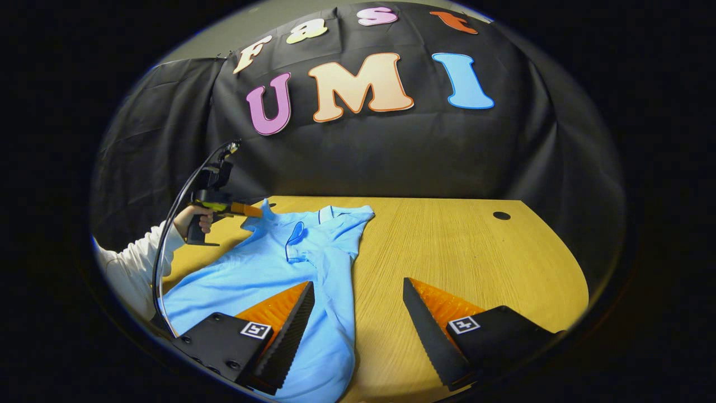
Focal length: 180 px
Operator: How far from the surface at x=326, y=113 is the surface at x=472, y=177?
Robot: 57.4cm.
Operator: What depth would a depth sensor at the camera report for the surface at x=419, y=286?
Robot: 12.0cm.
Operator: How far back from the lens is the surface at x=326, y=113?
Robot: 55.7cm.
